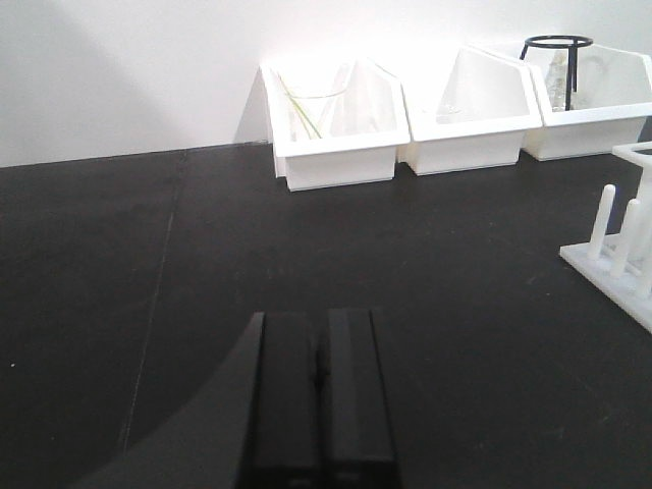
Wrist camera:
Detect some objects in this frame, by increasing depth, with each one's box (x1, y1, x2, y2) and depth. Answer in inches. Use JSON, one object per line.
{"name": "white drying rack", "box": [560, 142, 652, 332], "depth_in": 15.2}
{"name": "black metal ring stand", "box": [520, 35, 593, 111], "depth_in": 25.0}
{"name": "clear plastic bottle", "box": [545, 50, 567, 112], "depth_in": 26.1}
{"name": "white plastic bin", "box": [478, 42, 652, 160], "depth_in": 26.7}
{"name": "white plastic bin", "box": [377, 47, 541, 175], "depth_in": 29.4}
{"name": "white plastic bin", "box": [261, 57, 410, 191], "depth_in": 30.9}

